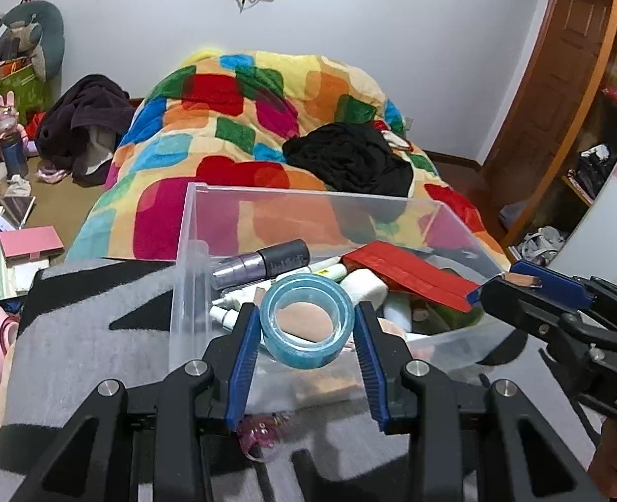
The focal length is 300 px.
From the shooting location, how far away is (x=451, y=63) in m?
1.55

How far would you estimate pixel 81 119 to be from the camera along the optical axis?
568 millimetres

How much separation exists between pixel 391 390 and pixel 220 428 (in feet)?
0.15

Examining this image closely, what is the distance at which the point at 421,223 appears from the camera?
0.31 m

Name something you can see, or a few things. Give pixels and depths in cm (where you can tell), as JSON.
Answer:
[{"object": "clear bin", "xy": [189, 232]}, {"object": "blue tape roll", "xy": [306, 317], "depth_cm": 21.5}]

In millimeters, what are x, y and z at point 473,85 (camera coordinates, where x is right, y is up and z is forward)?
(1193, 1166, 1689)

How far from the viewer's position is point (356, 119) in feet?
2.71

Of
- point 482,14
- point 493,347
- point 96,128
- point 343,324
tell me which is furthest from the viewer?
point 482,14

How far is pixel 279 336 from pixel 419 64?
6.524 feet

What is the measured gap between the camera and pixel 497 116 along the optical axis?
1.91 meters

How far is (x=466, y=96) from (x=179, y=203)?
2.17 metres

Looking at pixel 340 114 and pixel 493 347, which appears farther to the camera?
pixel 340 114

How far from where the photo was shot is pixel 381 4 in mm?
1216

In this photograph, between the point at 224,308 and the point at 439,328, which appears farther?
the point at 439,328

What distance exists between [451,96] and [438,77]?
0.20 m

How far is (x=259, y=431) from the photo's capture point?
156 mm

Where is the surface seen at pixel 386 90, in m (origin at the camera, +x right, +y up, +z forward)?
(0.496, 1.002, 1.664)

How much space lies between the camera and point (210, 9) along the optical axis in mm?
1082
